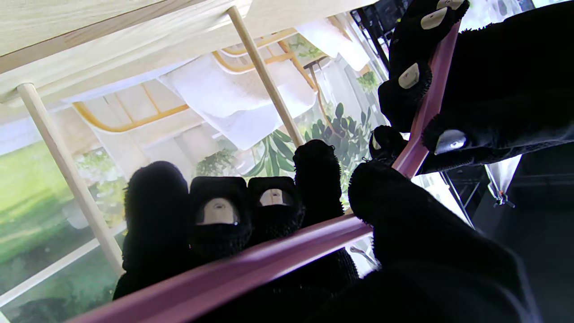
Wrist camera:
**Give me the range from the camera to the point at (271,45). Use centimeters. No need to be exact.**
61 centimetres

**Camera-to-point at (250,49) range? Use centimeters. No need to be exact.**
35 centimetres

**Tell me which of the point at (148,106) and the point at (337,35) is more distant from the lens.**
The point at (337,35)

**Let me check the distance from the point at (337,35) to the point at (167,110). Use centimeters. No need to be exact.**
53 centimetres

**Work out how far the point at (365,58) is from the point at (195,120). Use centimeters. No need to be exact.**
59 centimetres

**Please identify which of the point at (365,58) and the point at (195,120) is nearest the camera.**
The point at (195,120)

**Between the point at (271,45) and the point at (250,49), how far is it? Use centimeters. No need to be exact.**
29 centimetres

**Is the point at (167,110) more distant from the camera than 73 centimetres?**
No

